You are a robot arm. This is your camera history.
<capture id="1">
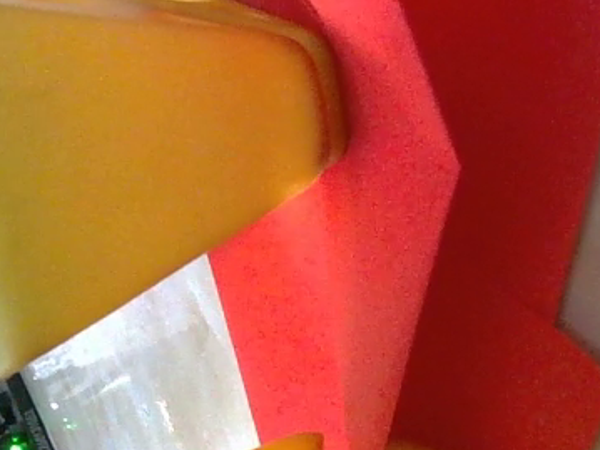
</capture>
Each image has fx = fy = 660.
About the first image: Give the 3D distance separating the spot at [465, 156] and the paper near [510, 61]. 1.1 cm
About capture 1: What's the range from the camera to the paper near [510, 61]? 6.0 cm
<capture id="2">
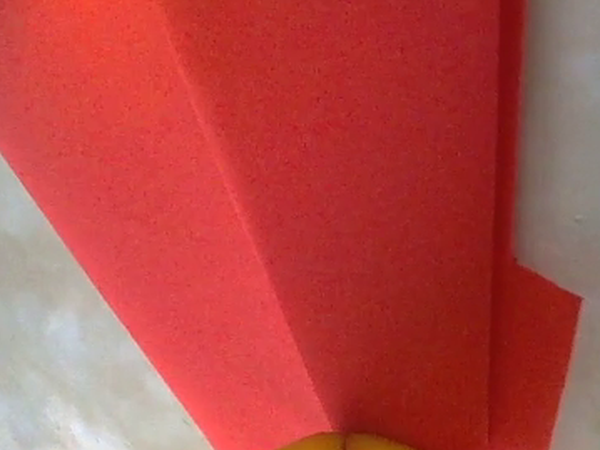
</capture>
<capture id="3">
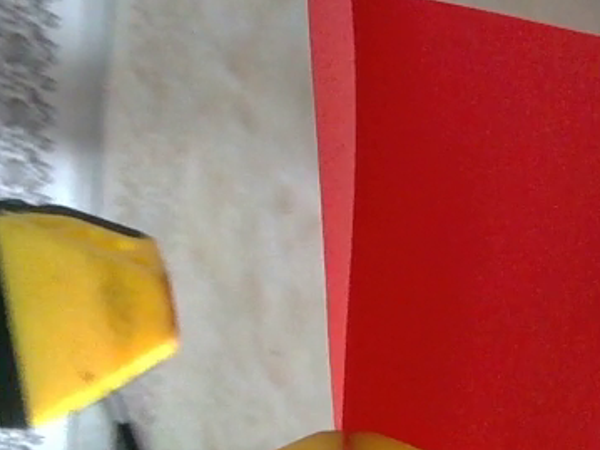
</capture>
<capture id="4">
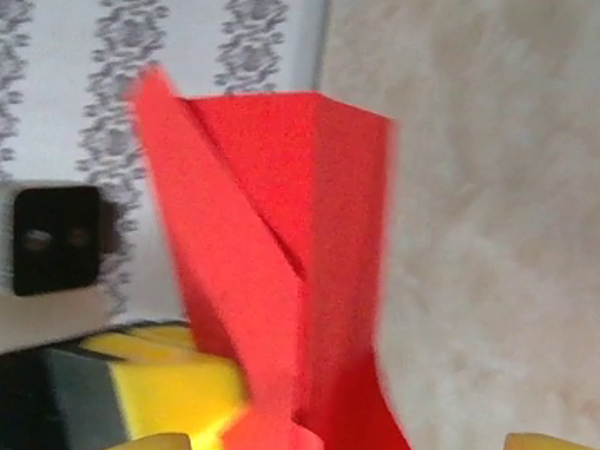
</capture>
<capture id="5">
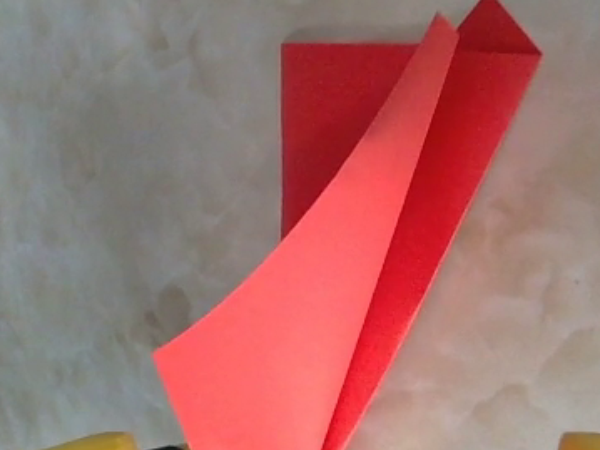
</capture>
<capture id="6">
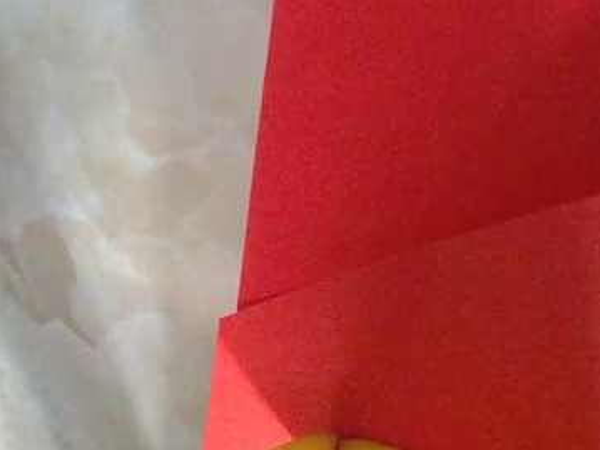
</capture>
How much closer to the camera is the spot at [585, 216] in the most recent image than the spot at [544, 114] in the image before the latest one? 7.4 cm
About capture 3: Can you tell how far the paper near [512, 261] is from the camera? 11.4 cm
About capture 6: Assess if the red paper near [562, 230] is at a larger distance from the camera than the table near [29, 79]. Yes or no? no
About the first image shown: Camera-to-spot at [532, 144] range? 6.1 cm
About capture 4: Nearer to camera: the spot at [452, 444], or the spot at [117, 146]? the spot at [452, 444]
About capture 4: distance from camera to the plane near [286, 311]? 19.6 cm
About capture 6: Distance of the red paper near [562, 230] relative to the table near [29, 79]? 11.3 cm
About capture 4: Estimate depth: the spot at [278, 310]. 19.8 cm
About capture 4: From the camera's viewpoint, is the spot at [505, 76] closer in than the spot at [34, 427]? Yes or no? no
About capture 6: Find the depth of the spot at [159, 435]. 13.3 cm
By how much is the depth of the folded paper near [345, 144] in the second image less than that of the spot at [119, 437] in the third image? 47.4 cm
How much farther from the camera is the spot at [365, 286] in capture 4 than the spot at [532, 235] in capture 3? 10.2 cm
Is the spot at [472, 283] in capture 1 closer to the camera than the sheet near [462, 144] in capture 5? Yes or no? yes
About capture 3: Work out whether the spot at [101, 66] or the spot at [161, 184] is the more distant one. the spot at [101, 66]
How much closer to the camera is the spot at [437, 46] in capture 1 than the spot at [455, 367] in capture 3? 5.1 cm
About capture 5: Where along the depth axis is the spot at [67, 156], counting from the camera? 31.0 cm
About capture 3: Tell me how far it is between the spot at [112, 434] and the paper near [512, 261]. 52.3 cm
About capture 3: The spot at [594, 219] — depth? 11.4 cm
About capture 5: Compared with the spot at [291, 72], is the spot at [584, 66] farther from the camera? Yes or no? no
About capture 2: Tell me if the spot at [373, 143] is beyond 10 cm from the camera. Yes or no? no
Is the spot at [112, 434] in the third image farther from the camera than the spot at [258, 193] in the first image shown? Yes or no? yes
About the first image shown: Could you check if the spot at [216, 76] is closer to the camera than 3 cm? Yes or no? no
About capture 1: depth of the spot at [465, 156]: 6.7 cm
